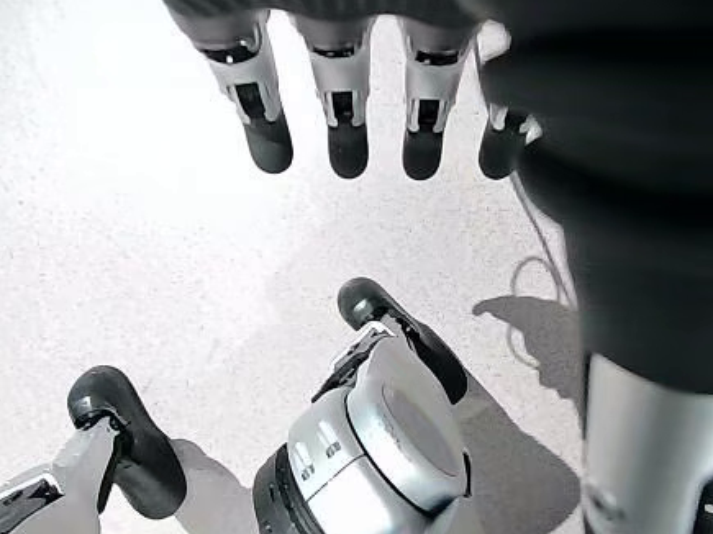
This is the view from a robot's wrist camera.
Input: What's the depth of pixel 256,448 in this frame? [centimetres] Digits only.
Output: 62.0
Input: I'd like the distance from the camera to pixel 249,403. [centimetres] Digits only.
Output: 62.1
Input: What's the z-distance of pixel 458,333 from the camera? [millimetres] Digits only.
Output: 607
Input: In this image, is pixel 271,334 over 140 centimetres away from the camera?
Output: no
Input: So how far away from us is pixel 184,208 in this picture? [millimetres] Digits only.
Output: 627
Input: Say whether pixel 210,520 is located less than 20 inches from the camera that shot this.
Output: no
